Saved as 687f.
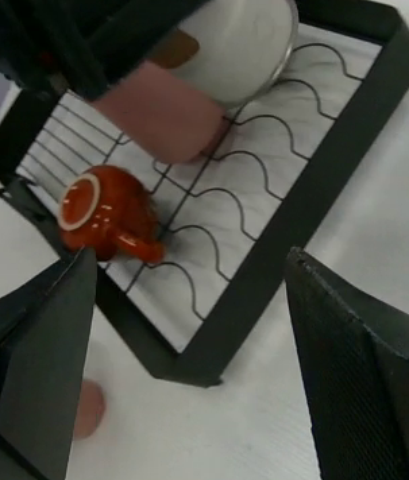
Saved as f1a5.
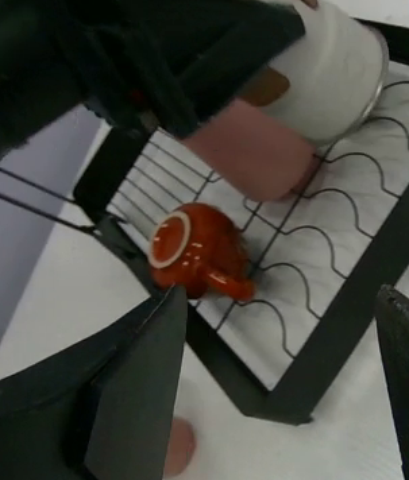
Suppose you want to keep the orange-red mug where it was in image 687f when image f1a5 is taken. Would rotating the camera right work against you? no
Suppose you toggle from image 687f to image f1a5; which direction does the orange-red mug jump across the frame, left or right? right
